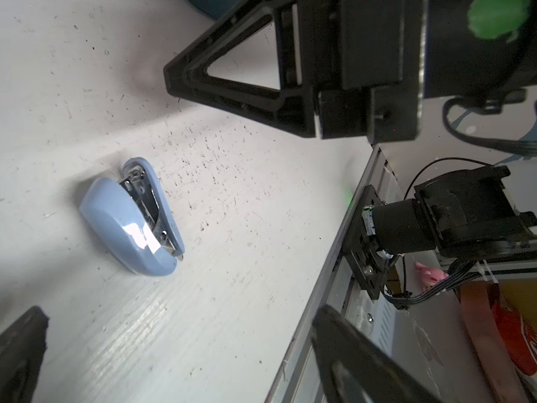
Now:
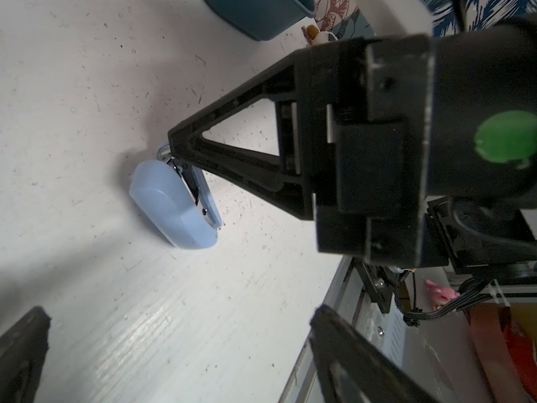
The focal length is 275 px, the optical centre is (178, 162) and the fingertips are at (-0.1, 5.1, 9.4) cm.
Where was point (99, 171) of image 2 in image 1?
[72, 181]
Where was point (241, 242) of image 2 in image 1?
[225, 241]
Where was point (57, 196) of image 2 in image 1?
[27, 210]
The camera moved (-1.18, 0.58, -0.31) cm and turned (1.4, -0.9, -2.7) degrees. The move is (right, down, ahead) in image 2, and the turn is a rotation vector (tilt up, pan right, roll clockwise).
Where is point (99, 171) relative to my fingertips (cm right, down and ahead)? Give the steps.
Same point in image 1: (72, 181)
Lens distortion: small
With the camera's turn undone = (72, 181) rotated by (-1.4, 0.9, 2.7) degrees = (76, 183)
Shift in x = 76 − 99 = -23 px
Pixels from centre = 76 − 178 = -102 px
Depth = (focal length × move right − pixels from centre × move ahead) / shift = (275 × (-1.18) − (-102) × (-0.31)) / (-23) = (-324.5 − 31.62) / (-23) = -356.12 / (-23) = 15.5 cm
Right of the camera = (x − centre x) × depth / focal length = (99 − 178) × 15.5 / 275 = -4.5 cm
Down from the camera = (y − centre y) × depth / focal length = (171 − 162) × 15.5 / 275 = 0.5 cm
Offset = (right, down, depth) − fingertips = (-4.5, 0.5, 15.5) − (-0.1, 5.1, 9.4) = (-4.4, -4.6, 6.1) cm
Between the fingers? no
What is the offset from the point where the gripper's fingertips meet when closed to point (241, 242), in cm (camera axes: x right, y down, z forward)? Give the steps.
Same point in image 1: (225, 241)
Lens distortion: small
With the camera's turn undone = (225, 241) rotated by (-1.4, 0.9, 2.7) degrees = (226, 251)
Shift in x = 226 − 241 = -15 px
Pixels from centre = 226 − 178 = 48 px
Depth = (focal length × move right − pixels from centre × move ahead) / shift = (275 × (-1.18) − 48 × (-0.31)) / (-15) = (-324.5 − (-14.88)) / (-15) = -309.62 / (-15) = 20.6 cm
Right of the camera ≈ 4.7 cm
Down from the camera ≈ 5.6 cm
Offset = (right, down, depth) − fingertips = (4.7, 5.6, 20.6) − (-0.1, 5.1, 9.4) = (4.8, 0.5, 11.2) cm
Between the fingers? no
